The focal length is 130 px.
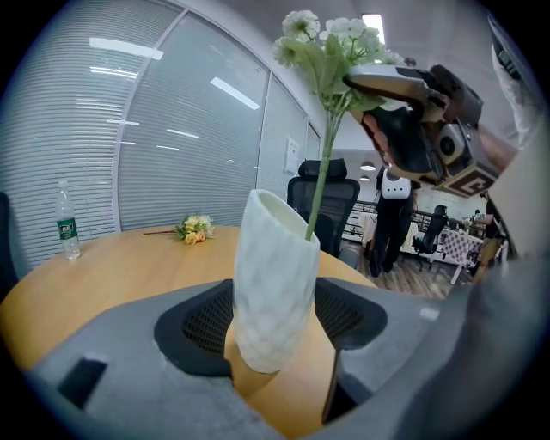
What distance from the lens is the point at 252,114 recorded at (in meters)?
1.015

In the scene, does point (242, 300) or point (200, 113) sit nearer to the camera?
point (242, 300)

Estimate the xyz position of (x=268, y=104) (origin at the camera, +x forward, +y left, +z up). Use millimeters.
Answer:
(1146, 75, 1244)

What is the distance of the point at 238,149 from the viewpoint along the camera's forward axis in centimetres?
100.2

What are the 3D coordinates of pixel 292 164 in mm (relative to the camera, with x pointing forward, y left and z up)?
(1808, -251, 787)

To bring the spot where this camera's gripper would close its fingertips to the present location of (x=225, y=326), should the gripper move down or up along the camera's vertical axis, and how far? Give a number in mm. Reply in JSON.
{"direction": "down", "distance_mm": 26}

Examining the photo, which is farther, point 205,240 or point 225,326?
point 205,240

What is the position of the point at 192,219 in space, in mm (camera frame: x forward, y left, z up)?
(474, 335, -6)

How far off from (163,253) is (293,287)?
44.6 centimetres

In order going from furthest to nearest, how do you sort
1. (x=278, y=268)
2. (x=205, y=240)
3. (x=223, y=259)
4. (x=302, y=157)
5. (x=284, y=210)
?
(x=302, y=157) → (x=205, y=240) → (x=223, y=259) → (x=284, y=210) → (x=278, y=268)

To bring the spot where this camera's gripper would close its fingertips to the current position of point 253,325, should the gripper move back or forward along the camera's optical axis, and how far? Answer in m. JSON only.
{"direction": "back", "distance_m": 0.037}

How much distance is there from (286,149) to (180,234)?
161.0cm

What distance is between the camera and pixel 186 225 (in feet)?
1.464

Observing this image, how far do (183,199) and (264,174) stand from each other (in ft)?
2.790

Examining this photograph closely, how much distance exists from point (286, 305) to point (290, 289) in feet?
0.041

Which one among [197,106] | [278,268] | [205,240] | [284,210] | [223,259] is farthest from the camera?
[197,106]

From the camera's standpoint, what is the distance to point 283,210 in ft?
0.327

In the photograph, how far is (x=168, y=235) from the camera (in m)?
0.468

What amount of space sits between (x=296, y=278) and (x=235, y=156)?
1.127m

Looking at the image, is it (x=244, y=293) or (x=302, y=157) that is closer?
(x=244, y=293)

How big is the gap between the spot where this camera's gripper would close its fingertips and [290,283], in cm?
4.4

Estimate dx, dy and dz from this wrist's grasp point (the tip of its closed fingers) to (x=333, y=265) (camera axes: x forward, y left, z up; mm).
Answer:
(271, -175, -97)

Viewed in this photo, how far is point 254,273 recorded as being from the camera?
0.071 metres

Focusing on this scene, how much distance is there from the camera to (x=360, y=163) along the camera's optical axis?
112.67 inches

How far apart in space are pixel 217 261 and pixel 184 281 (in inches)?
4.47

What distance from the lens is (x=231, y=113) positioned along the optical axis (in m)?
0.850

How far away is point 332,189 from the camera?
805mm
